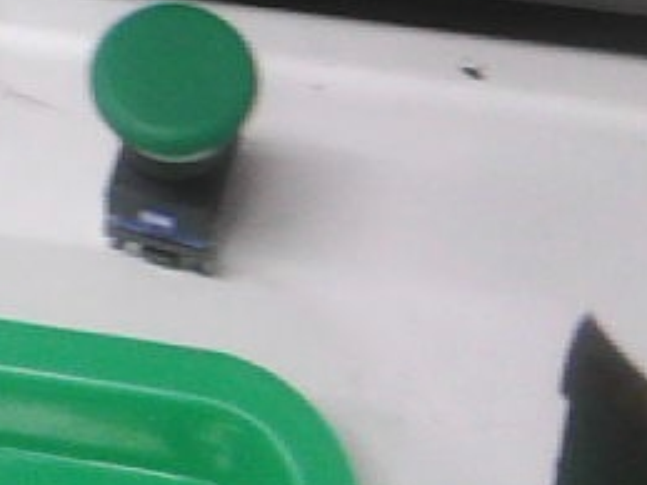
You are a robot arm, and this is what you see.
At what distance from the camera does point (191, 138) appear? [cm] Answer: around 26.2 cm
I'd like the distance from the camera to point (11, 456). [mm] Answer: around 297 mm
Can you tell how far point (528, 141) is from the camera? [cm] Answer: around 35.5 cm
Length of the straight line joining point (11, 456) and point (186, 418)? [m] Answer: around 0.047 m
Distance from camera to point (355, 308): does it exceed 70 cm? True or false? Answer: false
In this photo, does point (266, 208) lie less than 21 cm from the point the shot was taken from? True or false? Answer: false
